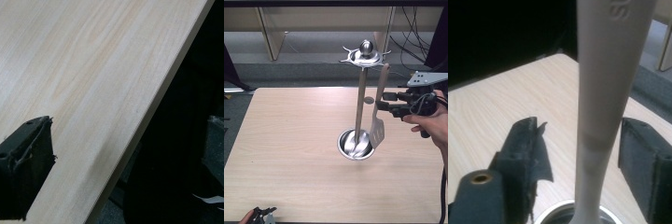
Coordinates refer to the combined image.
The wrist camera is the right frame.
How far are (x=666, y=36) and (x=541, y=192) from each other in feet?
6.211

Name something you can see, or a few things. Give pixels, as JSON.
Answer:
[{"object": "handle", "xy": [603, 97]}]

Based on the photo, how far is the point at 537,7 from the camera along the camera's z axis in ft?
2.962

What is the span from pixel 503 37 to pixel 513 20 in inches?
2.59

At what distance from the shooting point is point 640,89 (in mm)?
1937

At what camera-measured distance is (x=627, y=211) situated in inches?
15.21

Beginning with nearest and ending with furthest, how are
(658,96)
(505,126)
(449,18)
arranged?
(505,126) < (449,18) < (658,96)

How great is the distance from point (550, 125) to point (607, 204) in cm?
20.7

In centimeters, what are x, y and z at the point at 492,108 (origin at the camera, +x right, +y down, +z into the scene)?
(-15.6, -0.9, 57.8)

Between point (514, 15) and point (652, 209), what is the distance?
2.904 ft

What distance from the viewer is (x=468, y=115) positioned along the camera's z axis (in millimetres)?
557

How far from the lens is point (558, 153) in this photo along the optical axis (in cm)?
47.6

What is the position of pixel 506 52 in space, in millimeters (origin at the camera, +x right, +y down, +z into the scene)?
(-193, -218, 906)

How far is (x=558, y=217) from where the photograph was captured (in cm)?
37.2

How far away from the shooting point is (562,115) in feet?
1.834

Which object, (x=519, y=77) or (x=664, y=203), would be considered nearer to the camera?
(x=664, y=203)

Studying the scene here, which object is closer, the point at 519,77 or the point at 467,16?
the point at 519,77

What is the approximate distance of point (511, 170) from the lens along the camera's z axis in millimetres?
73
